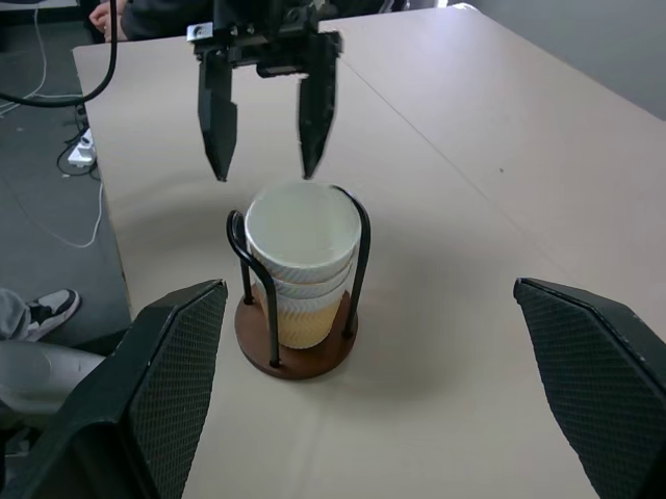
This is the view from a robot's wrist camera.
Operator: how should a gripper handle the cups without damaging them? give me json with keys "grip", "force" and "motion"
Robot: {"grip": "pinch near the rim of the top cup", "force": "light, so the thin wall doesn't crush", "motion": "lift straight up"}
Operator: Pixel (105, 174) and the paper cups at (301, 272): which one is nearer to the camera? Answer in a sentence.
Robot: Checking pixel (105, 174) against the paper cups at (301, 272), the one with less depth is the paper cups at (301, 272).
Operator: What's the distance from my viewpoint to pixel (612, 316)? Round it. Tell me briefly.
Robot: From the lens, pixel (612, 316) is about 7 centimeters away.
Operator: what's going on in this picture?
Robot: a dark robot gripper hovers over a stack of cups in a holder with a round brown base and black wire, on a pale table with a gray floor and part of a person in the background.
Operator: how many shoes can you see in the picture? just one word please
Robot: one
